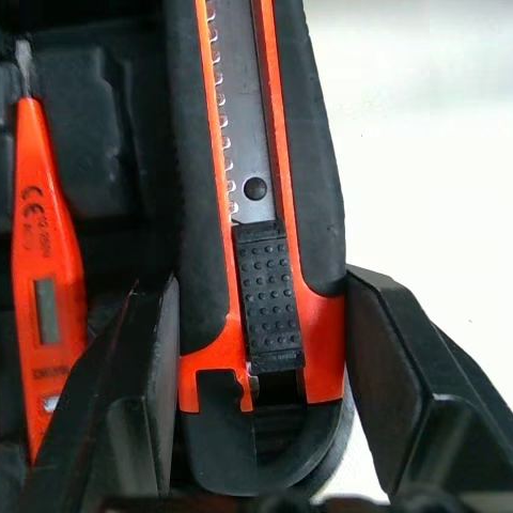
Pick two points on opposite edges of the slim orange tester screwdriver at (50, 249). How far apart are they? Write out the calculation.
True size: about 1.7 cm
Opposite edges: (11, 252), (79, 247)
Size in pixels = sqrt((79 - 11)^2 + (252 - 247)^2) = 68 px
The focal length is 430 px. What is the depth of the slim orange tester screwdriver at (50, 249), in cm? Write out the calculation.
Depth = focal length * true size / size in pixels = 430 * 1.7 / 68 = 10.8 cm
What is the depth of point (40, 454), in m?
0.057
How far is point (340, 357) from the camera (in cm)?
9.6
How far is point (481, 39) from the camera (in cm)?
14.7
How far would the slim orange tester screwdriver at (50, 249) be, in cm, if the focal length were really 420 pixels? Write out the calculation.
Depth = focal length * true size / size in pixels = 420 * 1.7 / 68 = 10.5 cm
